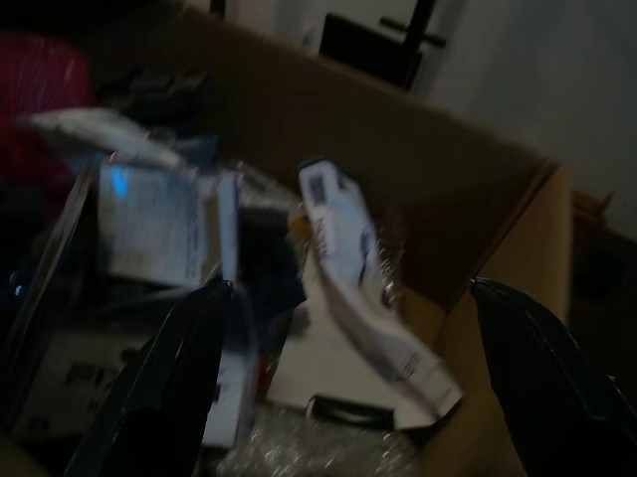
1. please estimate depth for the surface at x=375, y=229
307 millimeters
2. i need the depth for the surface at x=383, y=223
308 millimeters
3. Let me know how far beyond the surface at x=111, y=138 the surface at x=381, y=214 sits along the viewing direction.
98 millimeters
